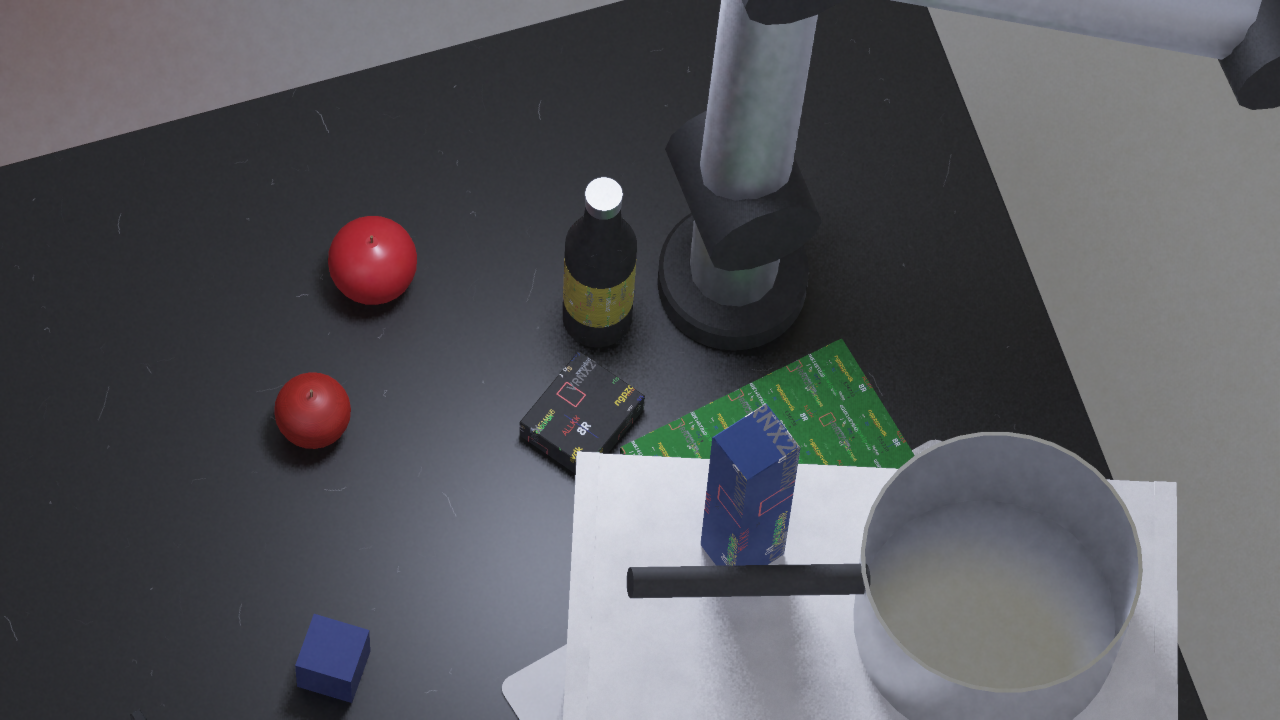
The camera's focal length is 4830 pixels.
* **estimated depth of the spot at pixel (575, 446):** 406 cm
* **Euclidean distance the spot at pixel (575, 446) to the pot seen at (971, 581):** 61 cm
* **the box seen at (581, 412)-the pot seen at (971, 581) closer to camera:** The pot
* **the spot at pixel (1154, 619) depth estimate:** 352 cm
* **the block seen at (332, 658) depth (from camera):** 395 cm
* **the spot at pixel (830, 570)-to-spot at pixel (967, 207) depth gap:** 79 cm
